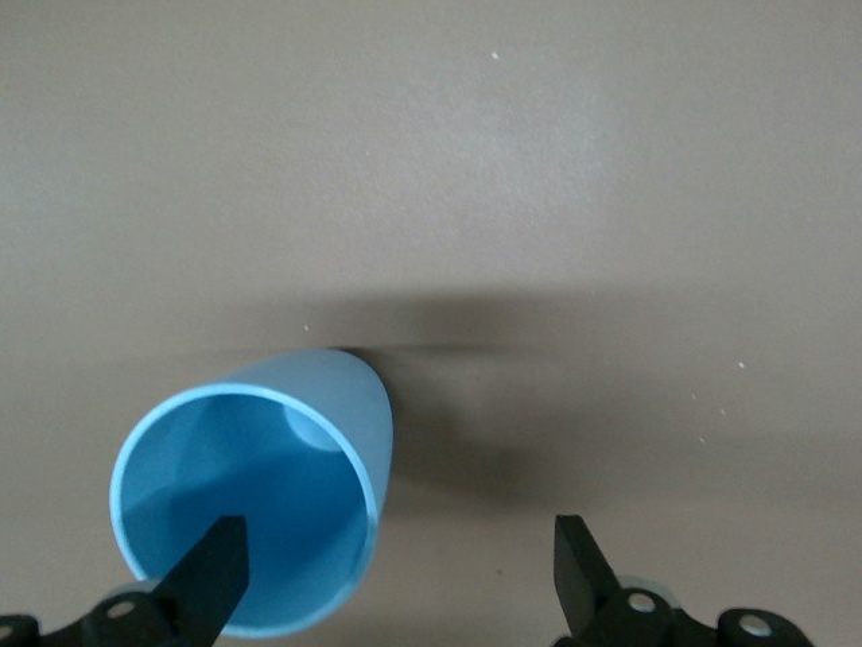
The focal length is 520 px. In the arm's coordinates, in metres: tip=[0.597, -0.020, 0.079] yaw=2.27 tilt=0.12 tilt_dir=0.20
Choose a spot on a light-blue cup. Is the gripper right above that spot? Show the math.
Light-blue cup: at (279, 444)
Going straight down, the gripper lands at: (424, 423)
Offset right in the image ≈ -0.068 m
Offset up in the image ≈ -0.006 m
Image right, in the arm's axes = (cos(yaw), sin(yaw)) = (cos(2.27), sin(2.27)) = (-0.644, 0.765)
Image up, in the arm's axes = (-sin(yaw), cos(yaw)) = (-0.765, -0.644)
Move = offset right × image right + offset up × image up = -0.068 × (-0.644, 0.765) + (-0.006) × (-0.765, -0.644) = (0.048, -0.048) m
Target = tip + move = (0.597, -0.020) + (0.048, -0.048) = (0.645, -0.068) m
Distance to move = √(0.048² + (-0.048)²) = 0.068 m
Lined up (within 0.02 m)? 0.068 ≥ 0.02, so no
